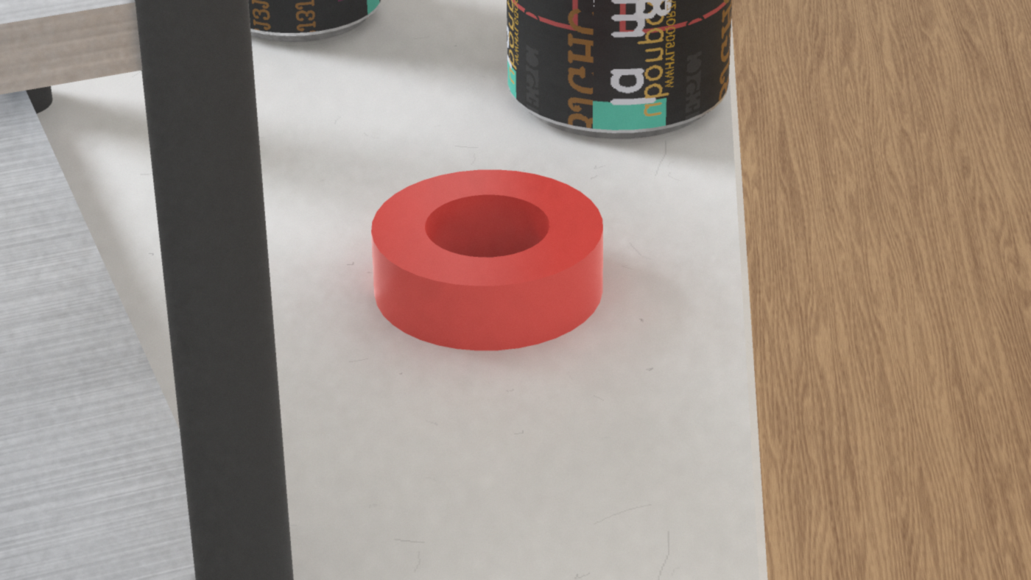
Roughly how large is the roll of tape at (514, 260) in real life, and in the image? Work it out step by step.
True span ~ 5.8 cm
Edges: (373, 260), (602, 260)
Apparent span = 602 - 373 = 229 px
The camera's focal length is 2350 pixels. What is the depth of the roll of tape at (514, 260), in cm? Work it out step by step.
Depth = focal length * true span / apparent span = 2350 * 5.8 / 229 = 59.5 cm
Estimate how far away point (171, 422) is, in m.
0.537
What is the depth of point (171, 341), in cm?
45.5
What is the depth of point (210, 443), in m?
0.461
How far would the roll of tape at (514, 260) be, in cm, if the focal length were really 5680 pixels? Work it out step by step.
Depth = focal length * true span / apparent span = 5680 * 5.8 / 229 = 143.9 cm
